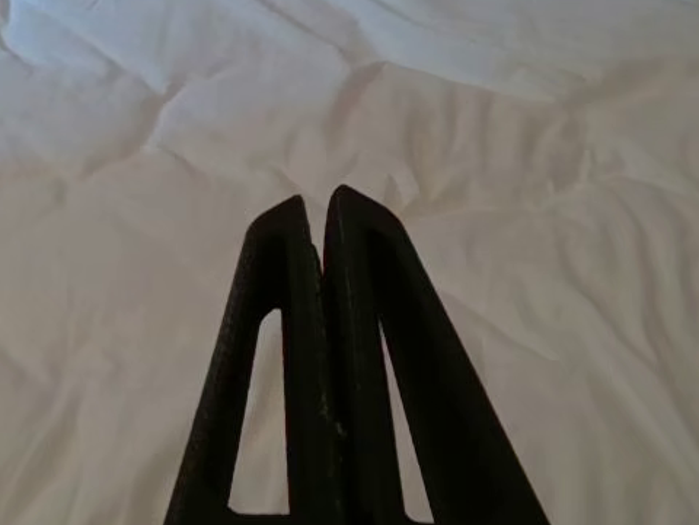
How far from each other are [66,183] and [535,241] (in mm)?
301

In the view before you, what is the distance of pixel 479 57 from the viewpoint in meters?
0.73

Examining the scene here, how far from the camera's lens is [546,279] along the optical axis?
0.56m

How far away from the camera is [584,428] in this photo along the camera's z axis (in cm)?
48.4

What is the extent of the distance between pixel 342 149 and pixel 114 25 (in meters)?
0.24

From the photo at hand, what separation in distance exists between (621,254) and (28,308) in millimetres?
350

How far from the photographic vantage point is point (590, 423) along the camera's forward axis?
486 mm

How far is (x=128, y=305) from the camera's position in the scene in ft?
1.72

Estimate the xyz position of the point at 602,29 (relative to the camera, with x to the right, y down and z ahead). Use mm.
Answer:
(195, -184, 767)

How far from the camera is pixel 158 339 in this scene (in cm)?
50.7

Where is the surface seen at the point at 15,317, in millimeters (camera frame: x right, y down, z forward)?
(-191, 31, 512)

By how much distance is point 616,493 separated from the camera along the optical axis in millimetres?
461

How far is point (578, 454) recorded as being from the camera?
0.47 meters

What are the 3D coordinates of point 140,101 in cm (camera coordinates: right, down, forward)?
(-15.5, -11.8, 67.2)

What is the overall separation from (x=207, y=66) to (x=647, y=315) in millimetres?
367

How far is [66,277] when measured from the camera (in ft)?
1.76

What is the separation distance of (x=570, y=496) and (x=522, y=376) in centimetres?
7.0

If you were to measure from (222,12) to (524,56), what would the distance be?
0.24m
